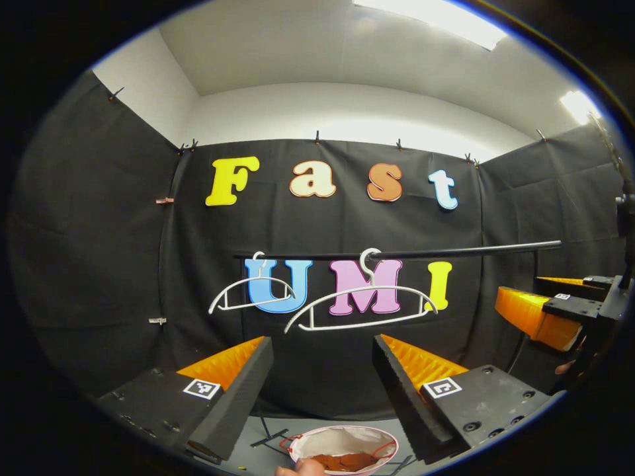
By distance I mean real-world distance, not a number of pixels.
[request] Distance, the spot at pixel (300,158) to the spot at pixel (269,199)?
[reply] 0.324 metres.
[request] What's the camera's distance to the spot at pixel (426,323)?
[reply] 0.916 metres.
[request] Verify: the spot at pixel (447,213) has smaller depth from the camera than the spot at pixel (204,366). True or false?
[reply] False.
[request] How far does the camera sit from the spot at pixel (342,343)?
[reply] 0.898 metres.
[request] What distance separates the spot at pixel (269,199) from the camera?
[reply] 1.034 metres.
